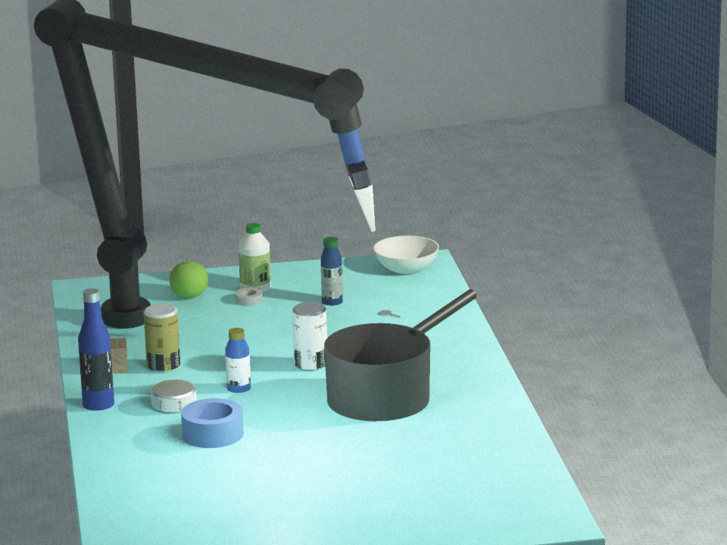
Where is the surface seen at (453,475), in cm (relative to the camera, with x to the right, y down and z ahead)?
(16.0, 35.9, 429.3)

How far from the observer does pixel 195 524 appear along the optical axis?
4143mm

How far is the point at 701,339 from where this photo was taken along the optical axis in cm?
654.2

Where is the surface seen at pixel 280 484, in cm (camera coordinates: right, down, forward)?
(-14.6, 37.4, 427.4)

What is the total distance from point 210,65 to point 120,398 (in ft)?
2.17

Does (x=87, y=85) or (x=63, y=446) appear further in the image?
(x=63, y=446)

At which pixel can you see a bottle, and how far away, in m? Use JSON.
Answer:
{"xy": [331, 273], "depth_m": 5.005}

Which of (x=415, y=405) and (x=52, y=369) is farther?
(x=52, y=369)

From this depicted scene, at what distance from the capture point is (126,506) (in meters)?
4.21

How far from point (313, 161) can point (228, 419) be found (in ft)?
11.82

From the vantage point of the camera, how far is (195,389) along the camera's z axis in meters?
4.58

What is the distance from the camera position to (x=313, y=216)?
7481 mm

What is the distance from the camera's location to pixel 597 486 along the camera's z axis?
5.75 meters

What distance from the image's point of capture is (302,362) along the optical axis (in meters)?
4.72

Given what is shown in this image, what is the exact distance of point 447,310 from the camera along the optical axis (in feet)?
15.31

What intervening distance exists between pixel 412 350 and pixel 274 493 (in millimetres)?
522

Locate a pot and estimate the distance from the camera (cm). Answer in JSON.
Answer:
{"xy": [382, 367], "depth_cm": 446.4}

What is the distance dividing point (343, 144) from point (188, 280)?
0.56 m

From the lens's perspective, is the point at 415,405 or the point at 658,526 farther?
the point at 658,526
